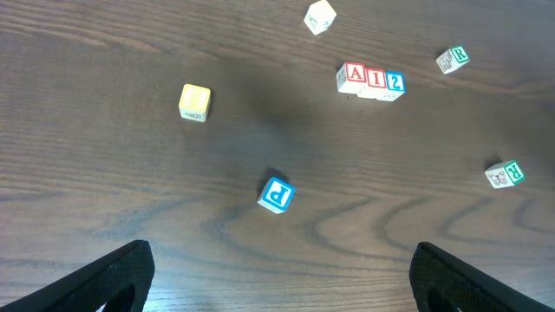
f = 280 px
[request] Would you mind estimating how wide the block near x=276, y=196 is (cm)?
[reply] 3.2
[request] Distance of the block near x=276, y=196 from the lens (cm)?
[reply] 30.8
